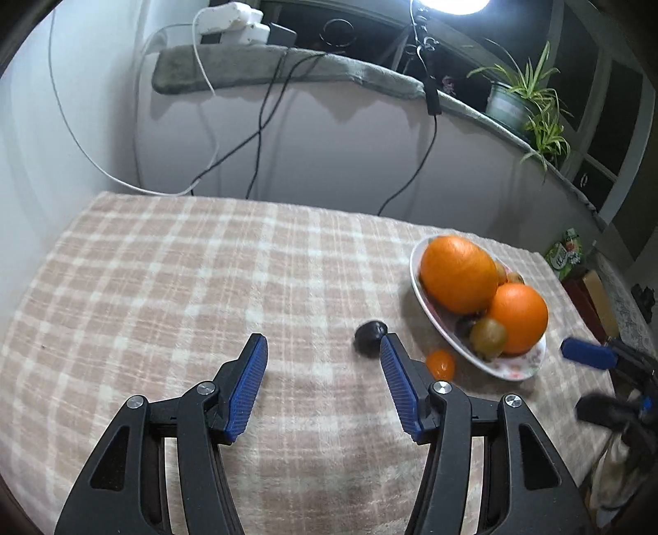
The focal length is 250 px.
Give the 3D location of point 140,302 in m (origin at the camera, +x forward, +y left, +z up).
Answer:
(0.158, 0.143, -0.023)

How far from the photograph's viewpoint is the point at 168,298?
169 millimetres

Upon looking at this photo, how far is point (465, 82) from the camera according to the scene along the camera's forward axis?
78.4cm

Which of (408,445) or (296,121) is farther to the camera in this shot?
(296,121)

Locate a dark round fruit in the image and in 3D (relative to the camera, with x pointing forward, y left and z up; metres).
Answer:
(370, 333), at (0.170, -0.032, -0.042)

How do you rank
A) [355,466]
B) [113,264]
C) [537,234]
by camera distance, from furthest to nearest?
1. [537,234]
2. [113,264]
3. [355,466]

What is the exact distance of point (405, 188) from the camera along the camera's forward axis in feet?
1.510

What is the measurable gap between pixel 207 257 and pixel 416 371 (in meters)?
0.191

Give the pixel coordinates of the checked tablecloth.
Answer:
(185, 287)

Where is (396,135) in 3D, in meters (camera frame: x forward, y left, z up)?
(0.378, -0.126, 0.238)

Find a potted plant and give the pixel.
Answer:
[531, 98]

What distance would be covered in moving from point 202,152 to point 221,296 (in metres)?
0.312

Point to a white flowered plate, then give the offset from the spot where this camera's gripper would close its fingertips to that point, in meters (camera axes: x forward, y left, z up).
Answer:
(519, 371), offset (0.023, -0.166, -0.048)

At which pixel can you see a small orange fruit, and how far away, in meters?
[440, 364], 0.162 meters

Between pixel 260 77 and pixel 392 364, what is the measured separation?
39.2 centimetres

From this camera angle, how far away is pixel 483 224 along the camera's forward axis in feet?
1.774

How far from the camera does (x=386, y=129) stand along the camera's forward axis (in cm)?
37.0

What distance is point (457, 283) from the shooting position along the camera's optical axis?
6.67 inches

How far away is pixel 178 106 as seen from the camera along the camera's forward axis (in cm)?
29.0

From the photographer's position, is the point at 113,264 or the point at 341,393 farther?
the point at 113,264

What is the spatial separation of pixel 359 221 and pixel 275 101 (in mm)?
235

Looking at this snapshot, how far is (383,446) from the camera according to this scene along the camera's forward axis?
0.128 metres
